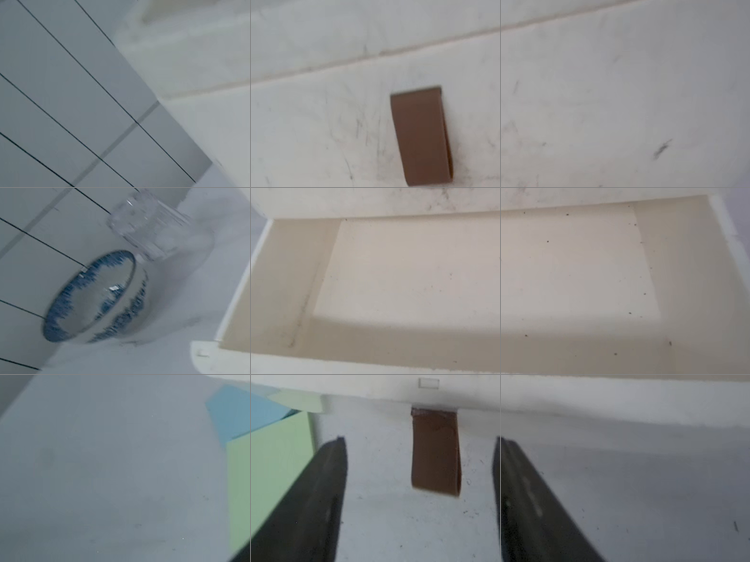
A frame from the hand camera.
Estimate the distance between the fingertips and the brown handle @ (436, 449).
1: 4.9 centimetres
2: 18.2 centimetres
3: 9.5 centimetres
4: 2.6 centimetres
1: 4.9 centimetres
